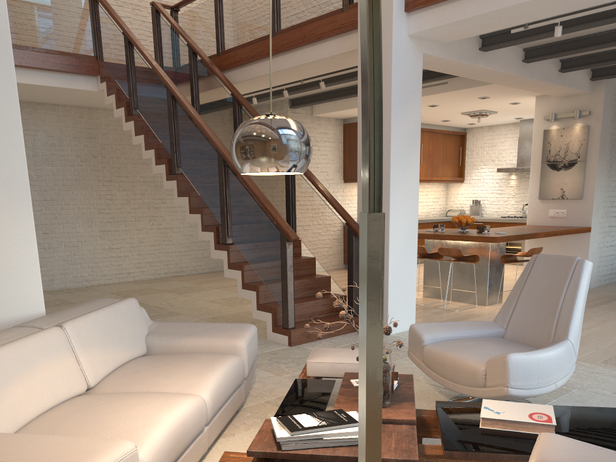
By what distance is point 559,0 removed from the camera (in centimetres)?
484

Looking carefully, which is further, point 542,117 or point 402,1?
point 542,117

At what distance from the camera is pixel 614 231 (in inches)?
349

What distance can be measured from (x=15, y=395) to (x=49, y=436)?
453 millimetres

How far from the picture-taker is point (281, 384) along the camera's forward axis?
4.24 metres

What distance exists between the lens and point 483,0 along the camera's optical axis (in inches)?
202

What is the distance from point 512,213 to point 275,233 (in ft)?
26.7

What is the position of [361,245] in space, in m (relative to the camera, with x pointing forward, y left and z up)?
(0.51, -0.05, -0.01)

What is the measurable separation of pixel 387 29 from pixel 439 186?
7971mm

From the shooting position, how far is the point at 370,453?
49 centimetres

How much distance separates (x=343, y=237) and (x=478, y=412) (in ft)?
11.6

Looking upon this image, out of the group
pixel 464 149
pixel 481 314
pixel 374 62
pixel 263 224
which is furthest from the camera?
pixel 464 149

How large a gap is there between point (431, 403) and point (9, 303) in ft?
9.16

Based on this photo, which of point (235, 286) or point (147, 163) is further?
point (147, 163)

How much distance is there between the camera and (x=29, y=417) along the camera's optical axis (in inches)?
99.2

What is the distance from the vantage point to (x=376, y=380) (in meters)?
0.49

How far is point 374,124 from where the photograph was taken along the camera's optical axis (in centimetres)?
51

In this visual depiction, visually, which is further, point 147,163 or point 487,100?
point 147,163

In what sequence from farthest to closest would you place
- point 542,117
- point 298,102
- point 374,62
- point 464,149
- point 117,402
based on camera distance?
point 464,149
point 298,102
point 542,117
point 117,402
point 374,62

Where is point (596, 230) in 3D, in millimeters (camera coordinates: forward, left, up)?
(8456, -4226, -6)

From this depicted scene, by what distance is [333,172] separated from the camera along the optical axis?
11086 millimetres

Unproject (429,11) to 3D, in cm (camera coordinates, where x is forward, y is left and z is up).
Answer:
(555, -109, 194)

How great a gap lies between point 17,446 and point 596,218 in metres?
8.32
